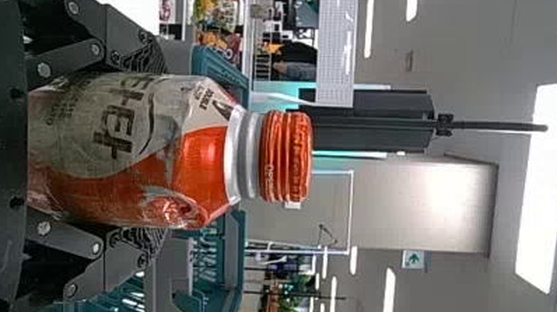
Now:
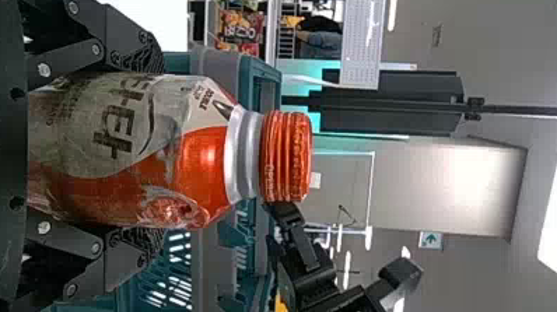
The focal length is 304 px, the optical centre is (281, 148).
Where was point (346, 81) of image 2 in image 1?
[322, 100]
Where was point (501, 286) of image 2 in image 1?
[484, 303]
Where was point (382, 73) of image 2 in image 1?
[356, 92]
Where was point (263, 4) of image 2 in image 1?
[240, 27]
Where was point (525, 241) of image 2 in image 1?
[502, 256]
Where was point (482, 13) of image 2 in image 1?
[449, 39]
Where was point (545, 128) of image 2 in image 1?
[512, 144]
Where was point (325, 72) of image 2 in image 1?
[301, 91]
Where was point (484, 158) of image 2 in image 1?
[459, 175]
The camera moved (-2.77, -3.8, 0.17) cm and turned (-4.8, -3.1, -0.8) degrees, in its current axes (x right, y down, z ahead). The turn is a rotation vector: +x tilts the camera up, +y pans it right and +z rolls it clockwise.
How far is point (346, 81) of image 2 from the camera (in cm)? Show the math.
Match in image 1: (322, 100)
Lens distortion: small
With the camera's turn undone = (322, 100) rotated by (4.8, 3.1, 0.8) degrees = (341, 74)
Parallax in y = 74 - 81 = -7 px, too small to triangulate
Depth ≈ 153.9 cm
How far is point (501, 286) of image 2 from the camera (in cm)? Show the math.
Match in image 1: (484, 303)
Lens distortion: small
With the camera's turn undone = (484, 303) rotated by (4.8, 3.1, 0.8) degrees = (498, 280)
Parallax in y = 280 - 286 = -6 px, too small to triangulate
Depth ≈ 239.1 cm
